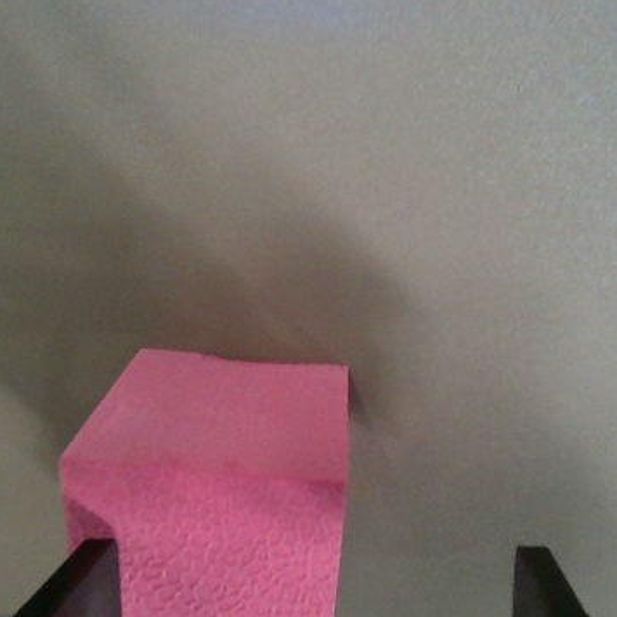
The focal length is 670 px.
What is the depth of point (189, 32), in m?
0.157
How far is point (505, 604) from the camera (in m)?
0.227
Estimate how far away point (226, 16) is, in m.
0.156
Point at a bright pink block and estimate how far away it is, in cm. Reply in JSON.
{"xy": [207, 463], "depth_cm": 13.9}
